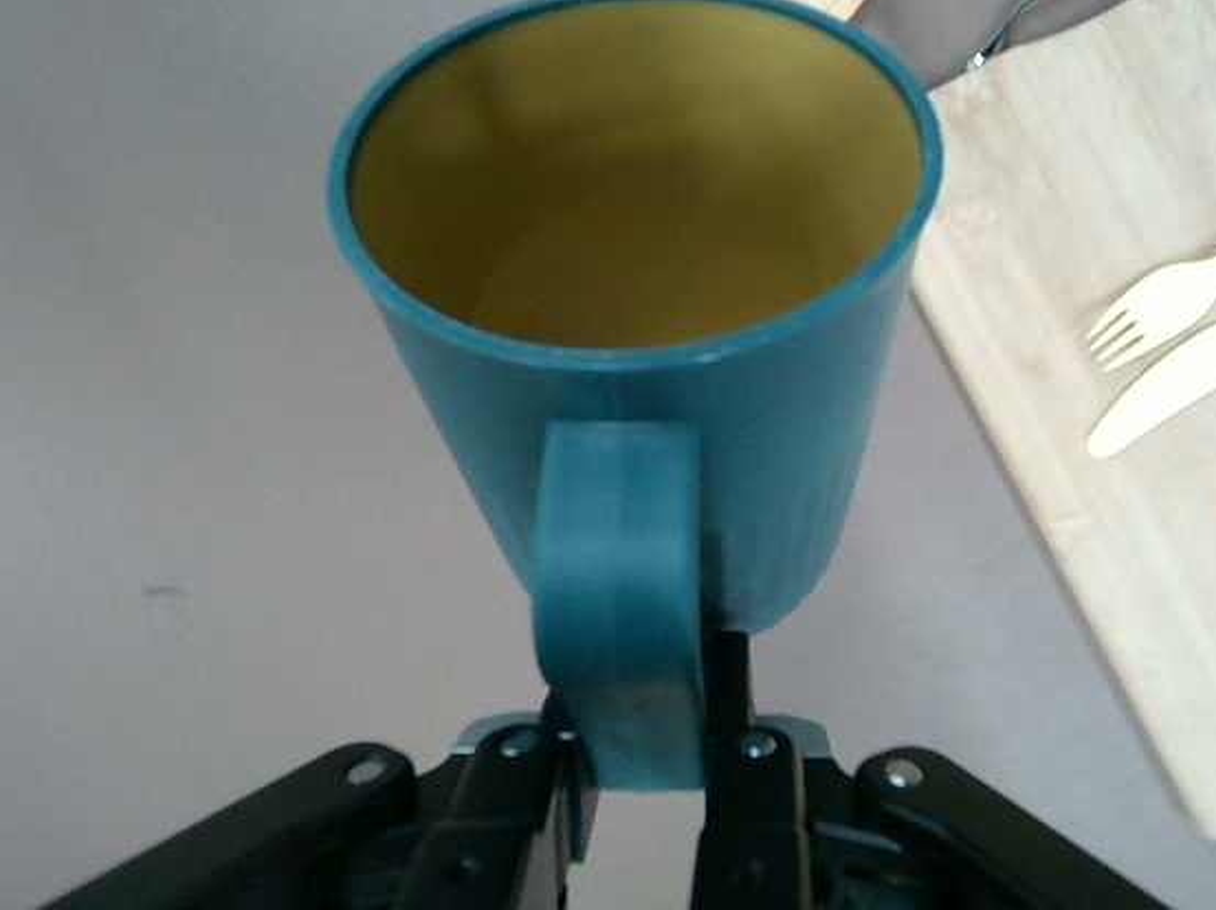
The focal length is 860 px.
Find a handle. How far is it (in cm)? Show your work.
Position in the image: (612, 581)
Opposite edges: (533, 606), (700, 604)
Span in pixels = sqrt((700 - 533)^2 + (606 - 604)^2) = 167 px
Actual span: about 1.8 cm
Depth = focal length * actual span / span in pixels = 860 * 1.8 / 167 = 9.3 cm
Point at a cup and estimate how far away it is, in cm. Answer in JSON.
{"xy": [632, 207], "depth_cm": 16.3}
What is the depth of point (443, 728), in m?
0.379
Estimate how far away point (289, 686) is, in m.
0.382
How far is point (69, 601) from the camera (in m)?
0.386
